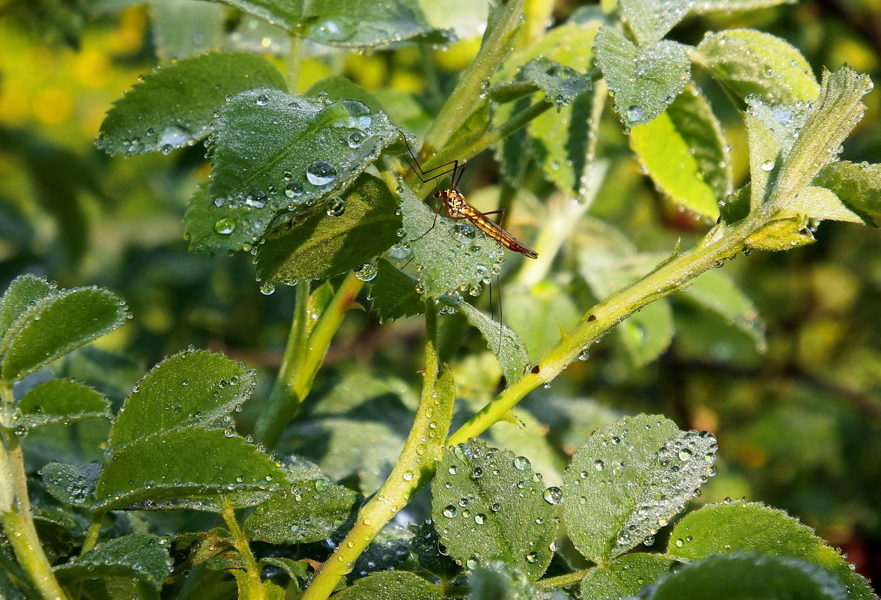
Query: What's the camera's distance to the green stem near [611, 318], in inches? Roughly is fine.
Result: Roughly 5 inches.
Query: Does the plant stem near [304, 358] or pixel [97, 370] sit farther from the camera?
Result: Pixel [97, 370].
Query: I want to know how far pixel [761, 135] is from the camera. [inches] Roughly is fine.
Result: Roughly 6 inches.
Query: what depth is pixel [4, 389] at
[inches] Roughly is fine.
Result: Roughly 6 inches.
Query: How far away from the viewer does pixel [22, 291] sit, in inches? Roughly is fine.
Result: Roughly 6 inches.
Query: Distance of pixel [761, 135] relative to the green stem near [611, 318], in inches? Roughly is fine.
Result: Roughly 1 inch.
